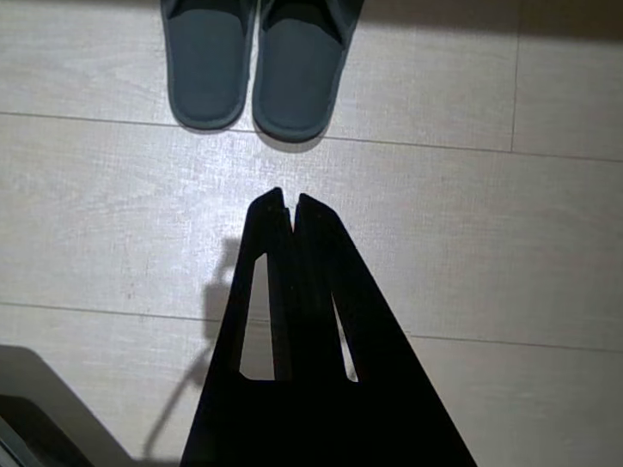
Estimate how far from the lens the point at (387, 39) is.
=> Roughly 23.1 inches.
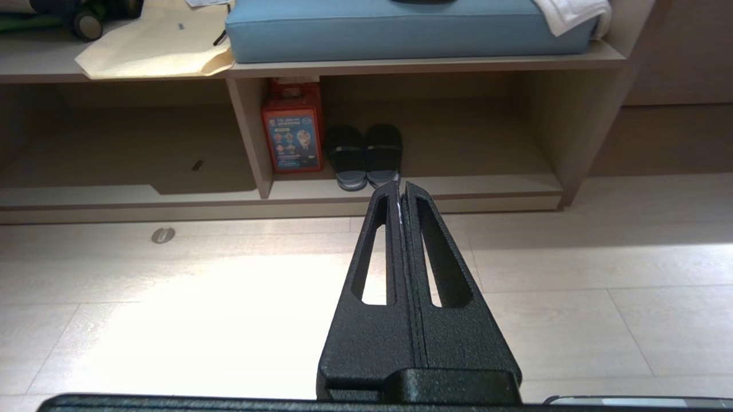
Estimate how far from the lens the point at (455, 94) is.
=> Roughly 51.6 inches.
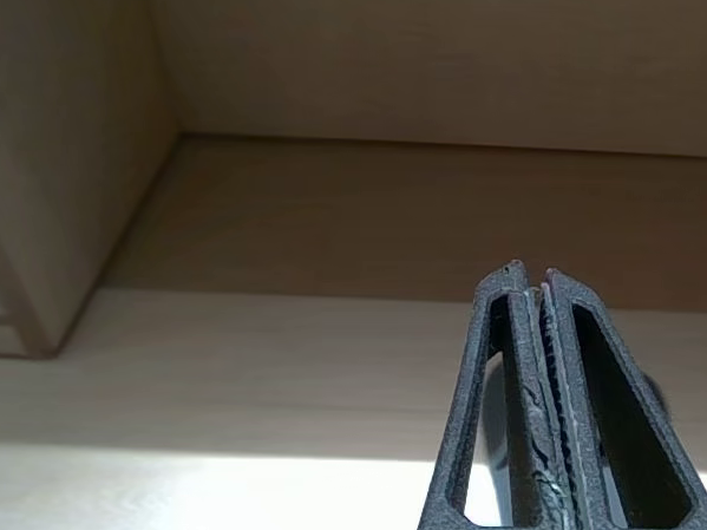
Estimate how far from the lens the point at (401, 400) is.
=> Roughly 36.6 inches.
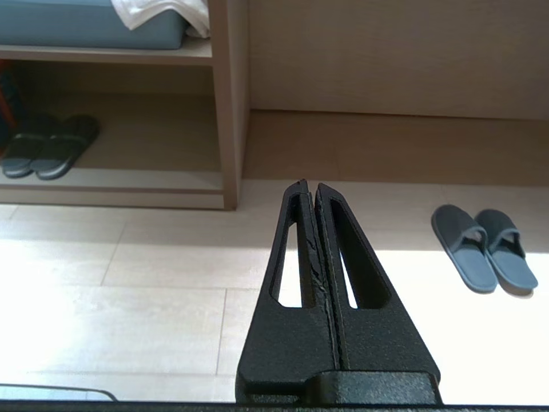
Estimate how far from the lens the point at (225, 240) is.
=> Roughly 37.8 inches.
